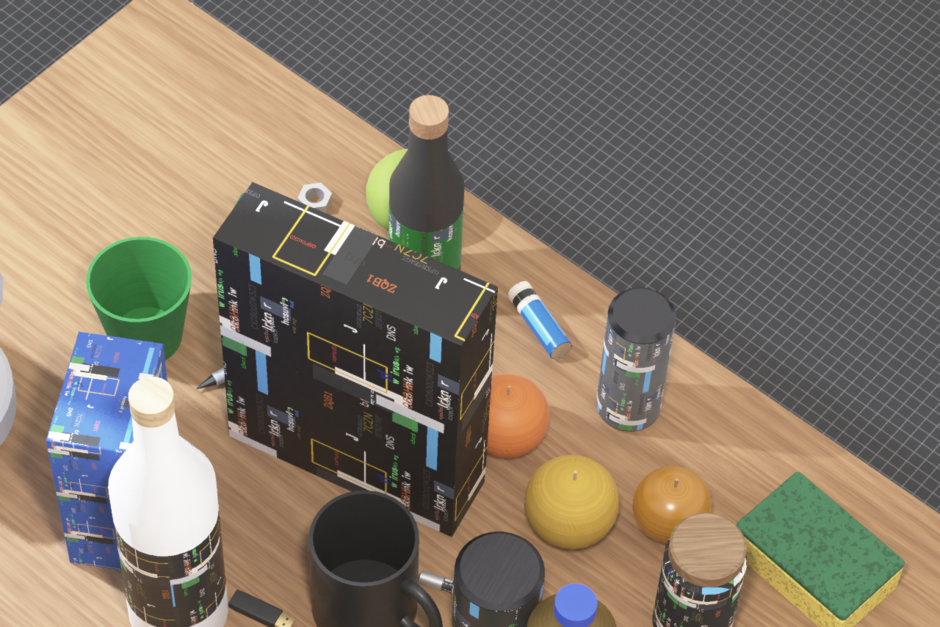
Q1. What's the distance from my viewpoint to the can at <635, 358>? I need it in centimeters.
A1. 199 centimeters.

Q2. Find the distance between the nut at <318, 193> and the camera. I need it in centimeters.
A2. 220 centimeters.

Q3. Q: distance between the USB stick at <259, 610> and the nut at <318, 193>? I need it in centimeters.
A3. 41 centimeters.

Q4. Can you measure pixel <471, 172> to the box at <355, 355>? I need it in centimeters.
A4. 124 centimeters.

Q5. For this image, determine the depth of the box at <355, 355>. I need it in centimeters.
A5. 188 centimeters.

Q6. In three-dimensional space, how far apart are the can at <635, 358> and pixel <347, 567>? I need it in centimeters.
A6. 28 centimeters.

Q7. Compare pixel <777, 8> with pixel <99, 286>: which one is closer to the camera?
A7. Pixel <99, 286>.

